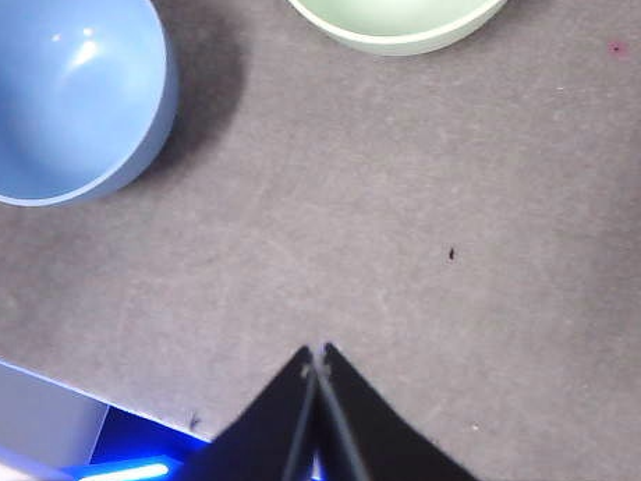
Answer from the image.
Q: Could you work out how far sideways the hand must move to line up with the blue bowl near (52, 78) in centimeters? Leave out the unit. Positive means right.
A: -16.3
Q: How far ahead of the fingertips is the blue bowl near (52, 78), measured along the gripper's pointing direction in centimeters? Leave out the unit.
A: 28.5
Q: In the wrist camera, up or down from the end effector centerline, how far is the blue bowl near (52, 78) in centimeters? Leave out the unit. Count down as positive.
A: -2.4
